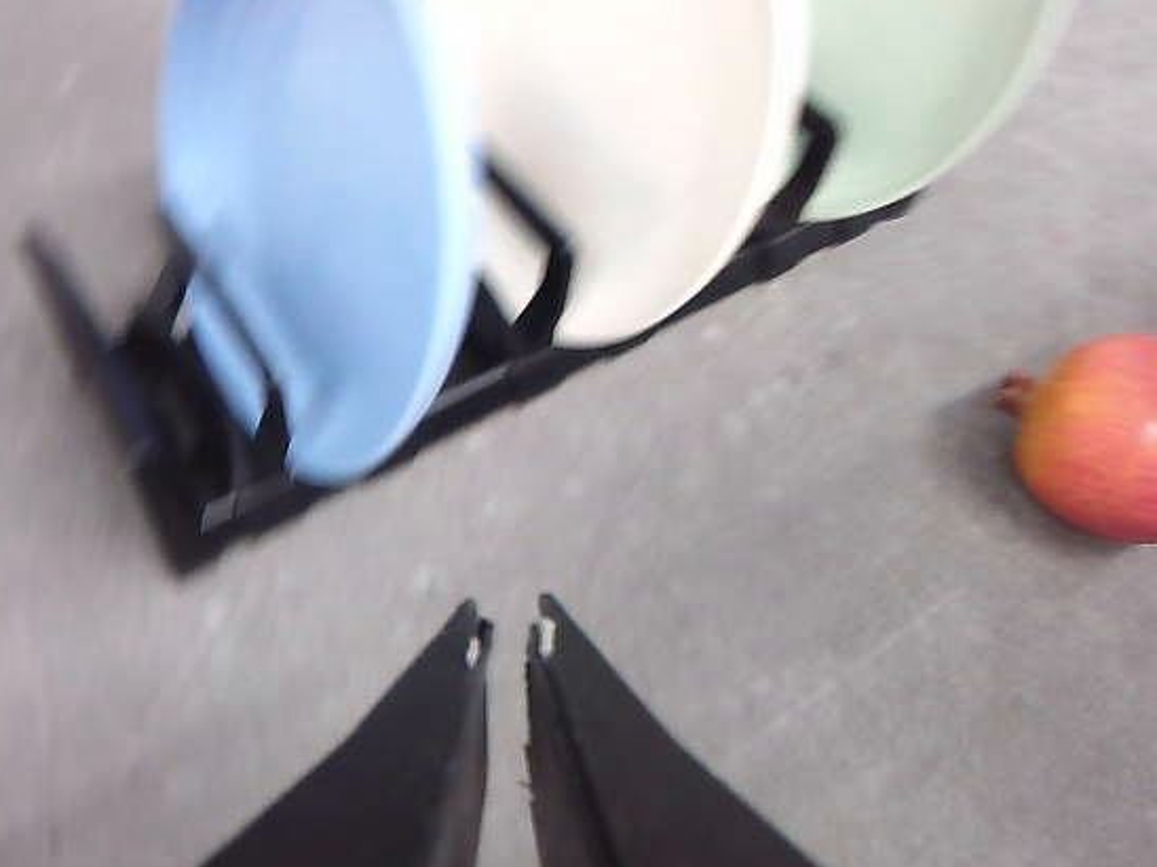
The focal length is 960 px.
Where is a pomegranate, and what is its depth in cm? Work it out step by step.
Location: (1088, 416)
Opposite edges: (1077, 349), (1077, 526)
Size in pixels = 526 - 349 = 177 px
Real size ~ 6.9 cm
Depth = focal length * real size / size in pixels = 960 * 6.9 / 177 = 37.4 cm
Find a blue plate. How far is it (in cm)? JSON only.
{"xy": [315, 159], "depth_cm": 36.7}
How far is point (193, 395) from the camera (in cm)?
39.2
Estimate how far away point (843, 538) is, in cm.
38.8
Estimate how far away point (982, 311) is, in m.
0.472
